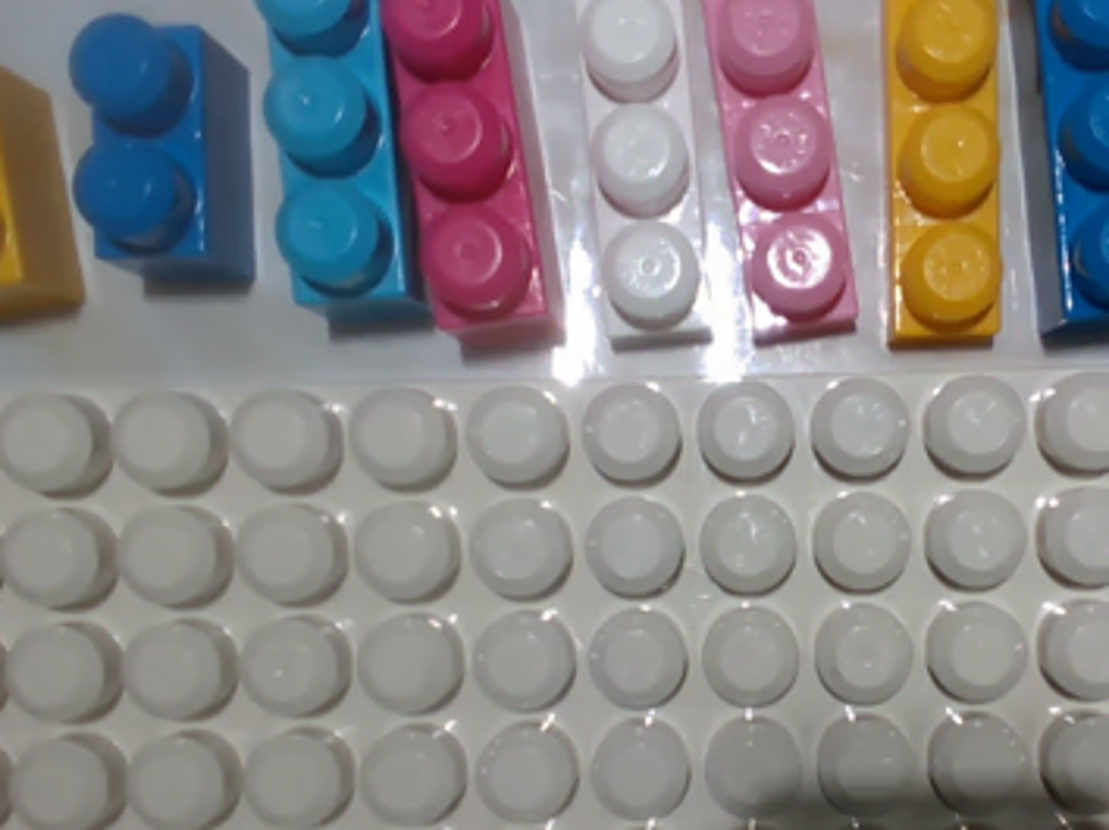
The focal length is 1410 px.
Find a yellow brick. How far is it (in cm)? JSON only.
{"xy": [947, 61], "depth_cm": 38.6}
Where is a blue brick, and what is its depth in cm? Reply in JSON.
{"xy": [167, 164], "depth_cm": 37.7}
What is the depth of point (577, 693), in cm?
40.0
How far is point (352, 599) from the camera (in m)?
0.40
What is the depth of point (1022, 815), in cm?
40.2
